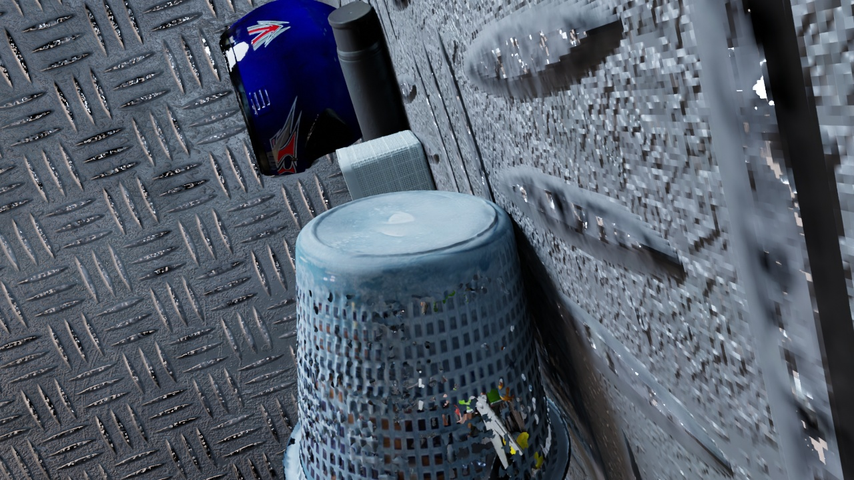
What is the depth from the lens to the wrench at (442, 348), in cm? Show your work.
Opposite edges: (437, 299), (442, 408)
Physical size across the view ≈ 16.8 cm
Size in pixels = √((442 − 437)² + (408 − 299)²) = 109 px
Focal length ≈ 610 px
Depth = focal length × physical size / size in pixels = 610 × 16.8 / 109 = 94.0 cm
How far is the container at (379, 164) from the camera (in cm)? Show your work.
Opposite edges: (345, 181), (426, 157)
Physical size across the view ≈ 11.6 cm
Size in pixels = √((426 − 345)² + (181 − 157)²) = 84 px
Depth = focal length × physical size / size in pixels = 610 × 11.6 / 84 = 84.2 cm
